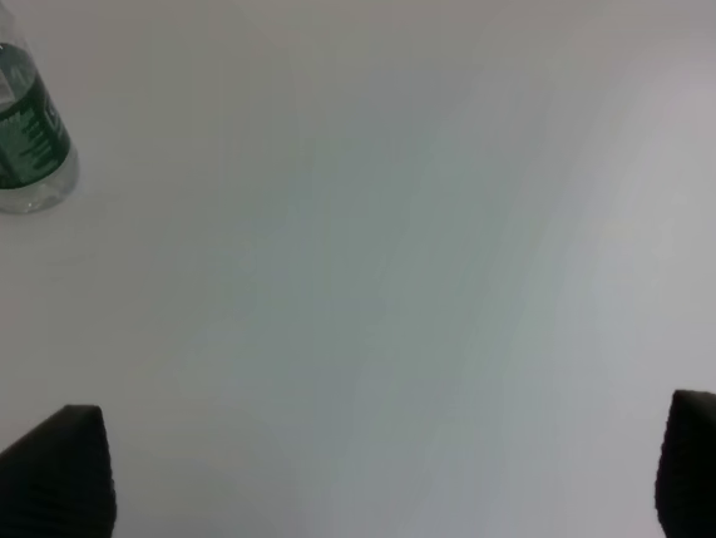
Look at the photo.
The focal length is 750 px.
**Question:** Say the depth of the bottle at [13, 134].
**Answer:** Looks like 35.2 cm.

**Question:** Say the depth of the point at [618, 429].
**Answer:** Looks like 35.2 cm.

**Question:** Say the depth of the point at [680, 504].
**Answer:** Looks like 11.3 cm.

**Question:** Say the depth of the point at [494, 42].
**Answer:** Looks like 51.1 cm.

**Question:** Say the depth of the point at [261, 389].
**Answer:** Looks like 35.6 cm.

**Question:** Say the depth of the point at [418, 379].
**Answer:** Looks like 36.3 cm.

